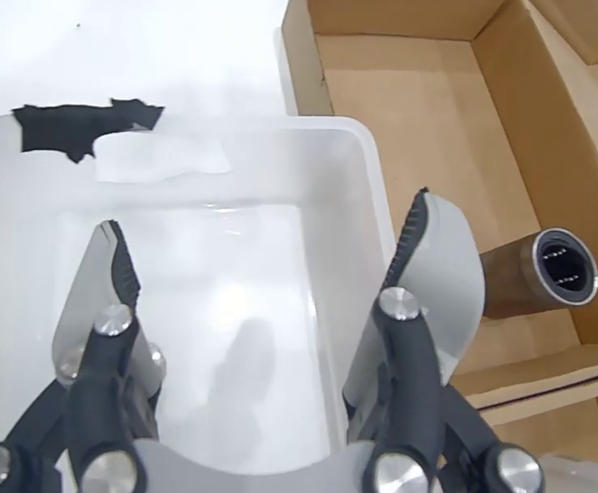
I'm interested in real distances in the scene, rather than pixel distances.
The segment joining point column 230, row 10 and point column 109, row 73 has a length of 12.7 centimeters.
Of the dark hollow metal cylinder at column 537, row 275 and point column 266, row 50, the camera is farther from point column 266, row 50.
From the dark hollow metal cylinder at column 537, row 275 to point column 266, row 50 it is 27.6 centimeters.
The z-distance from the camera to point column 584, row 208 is 31.6 centimeters.
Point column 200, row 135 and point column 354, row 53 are 22.5 centimeters apart.
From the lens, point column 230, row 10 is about 33.6 centimeters away.
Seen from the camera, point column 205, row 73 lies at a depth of 31.1 centimeters.
